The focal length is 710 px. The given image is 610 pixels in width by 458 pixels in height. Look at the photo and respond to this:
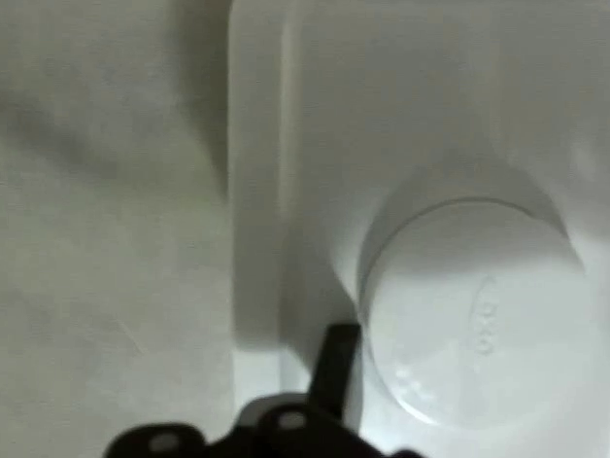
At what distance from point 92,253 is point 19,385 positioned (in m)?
0.066

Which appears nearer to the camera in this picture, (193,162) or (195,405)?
(193,162)

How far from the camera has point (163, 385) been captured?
0.328 metres

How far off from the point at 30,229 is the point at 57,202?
0.015m

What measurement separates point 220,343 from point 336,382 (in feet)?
0.671

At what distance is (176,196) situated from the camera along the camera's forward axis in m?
0.312

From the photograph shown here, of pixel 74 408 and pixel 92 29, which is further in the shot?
pixel 74 408

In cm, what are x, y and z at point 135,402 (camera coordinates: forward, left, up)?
(32.9, 7.3, -7.7)

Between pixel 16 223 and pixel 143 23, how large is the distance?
0.309 ft

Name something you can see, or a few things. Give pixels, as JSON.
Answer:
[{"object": "raised button", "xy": [481, 308]}, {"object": "lid", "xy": [486, 80]}]

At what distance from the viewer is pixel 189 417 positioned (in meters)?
0.332

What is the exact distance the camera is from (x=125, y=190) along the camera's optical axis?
1.018 feet

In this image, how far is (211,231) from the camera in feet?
1.034

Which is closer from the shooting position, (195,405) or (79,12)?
(79,12)

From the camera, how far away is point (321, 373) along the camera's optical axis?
13.0 cm

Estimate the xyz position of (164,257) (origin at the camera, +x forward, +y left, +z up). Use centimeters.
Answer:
(31.6, 5.8, -1.2)

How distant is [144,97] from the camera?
30.3 cm

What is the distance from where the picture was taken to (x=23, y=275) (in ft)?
1.034
